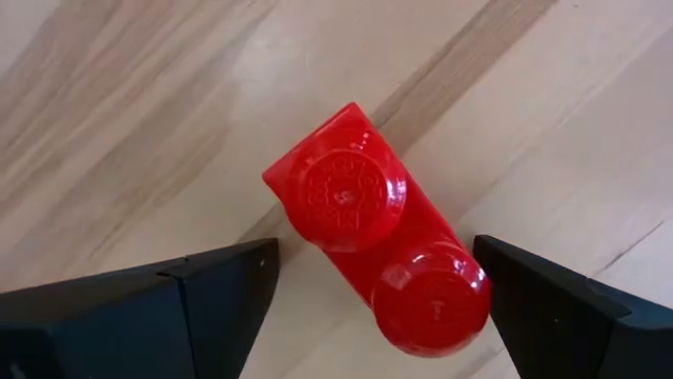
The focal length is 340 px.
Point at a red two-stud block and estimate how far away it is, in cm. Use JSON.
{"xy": [361, 211], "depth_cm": 6.9}
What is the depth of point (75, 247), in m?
0.108
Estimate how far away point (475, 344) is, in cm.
10.8
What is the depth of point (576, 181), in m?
0.100
